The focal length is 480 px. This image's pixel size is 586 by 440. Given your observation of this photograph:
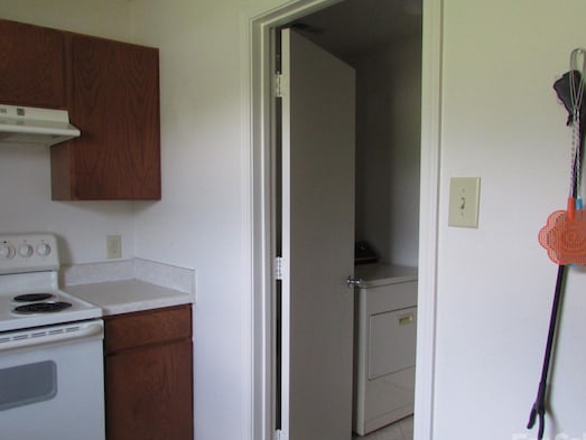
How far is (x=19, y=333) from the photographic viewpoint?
1.67 m

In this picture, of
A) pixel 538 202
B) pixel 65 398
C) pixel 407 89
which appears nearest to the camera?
pixel 538 202

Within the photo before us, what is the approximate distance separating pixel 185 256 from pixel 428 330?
1247 millimetres

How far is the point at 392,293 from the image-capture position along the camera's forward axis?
8.87 feet

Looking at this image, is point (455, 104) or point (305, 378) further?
point (305, 378)

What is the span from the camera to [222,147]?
1.96m

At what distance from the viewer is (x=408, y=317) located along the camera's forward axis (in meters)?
2.82

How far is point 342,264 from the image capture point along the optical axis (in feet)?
7.63

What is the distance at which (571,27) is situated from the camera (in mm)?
1050

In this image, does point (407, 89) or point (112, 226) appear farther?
point (407, 89)

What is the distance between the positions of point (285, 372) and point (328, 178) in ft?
2.85

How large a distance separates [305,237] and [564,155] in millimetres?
1105

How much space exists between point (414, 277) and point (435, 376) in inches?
61.1

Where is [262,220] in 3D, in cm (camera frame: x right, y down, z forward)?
(-12, 0, 186)

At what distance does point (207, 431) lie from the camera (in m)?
2.11

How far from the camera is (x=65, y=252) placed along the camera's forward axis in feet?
7.77

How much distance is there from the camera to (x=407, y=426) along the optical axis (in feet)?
9.24

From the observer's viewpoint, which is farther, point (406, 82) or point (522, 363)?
point (406, 82)

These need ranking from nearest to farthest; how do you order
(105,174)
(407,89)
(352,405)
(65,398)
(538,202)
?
(538,202)
(65,398)
(105,174)
(352,405)
(407,89)

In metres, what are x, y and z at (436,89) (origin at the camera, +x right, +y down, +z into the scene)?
(0.37, -0.34, 1.27)

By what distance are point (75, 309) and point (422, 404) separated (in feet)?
4.33

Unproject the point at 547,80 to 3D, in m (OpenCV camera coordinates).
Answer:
(0.55, -0.30, 1.09)

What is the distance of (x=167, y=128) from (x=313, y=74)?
753mm
